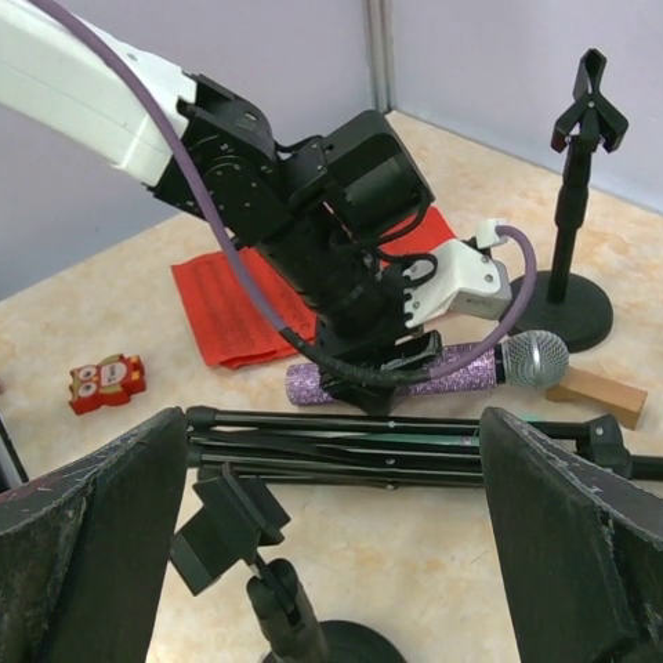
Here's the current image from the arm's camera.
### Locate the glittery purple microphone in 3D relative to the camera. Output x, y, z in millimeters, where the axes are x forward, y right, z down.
[496, 147, 22]

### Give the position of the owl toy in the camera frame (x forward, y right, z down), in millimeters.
[575, -230, 43]

